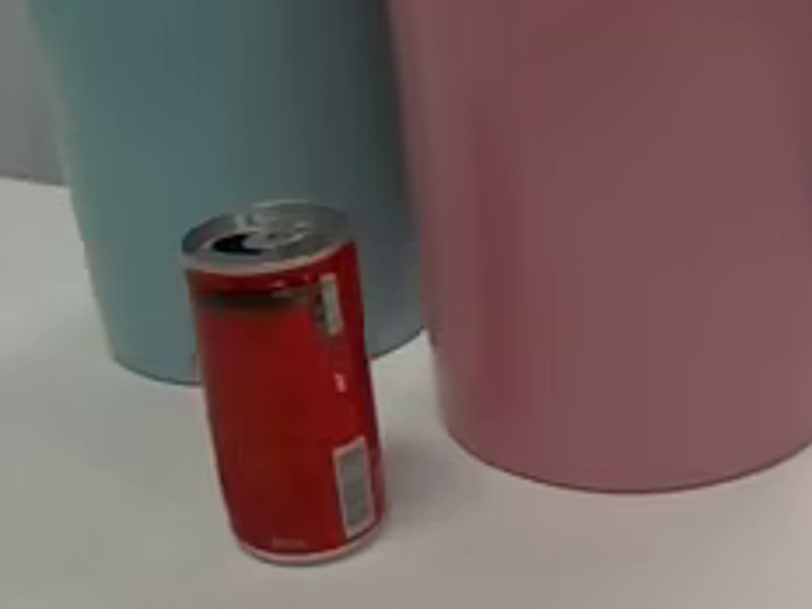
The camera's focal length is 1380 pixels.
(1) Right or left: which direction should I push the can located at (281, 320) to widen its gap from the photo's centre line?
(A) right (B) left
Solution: (B) left
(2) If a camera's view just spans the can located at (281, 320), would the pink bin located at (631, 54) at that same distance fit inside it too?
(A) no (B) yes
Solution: (A) no
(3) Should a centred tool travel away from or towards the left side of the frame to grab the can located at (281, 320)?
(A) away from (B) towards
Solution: (B) towards
